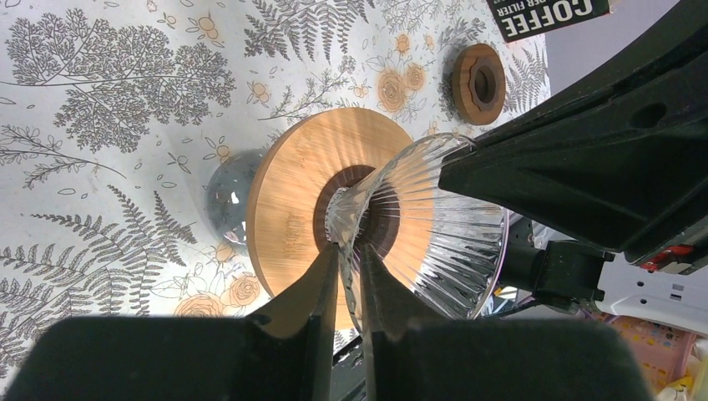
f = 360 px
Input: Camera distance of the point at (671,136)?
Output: It's roughly 11.7 cm from the lens.
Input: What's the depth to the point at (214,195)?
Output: Looks like 28.5 cm.
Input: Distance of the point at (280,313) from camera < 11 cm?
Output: Yes
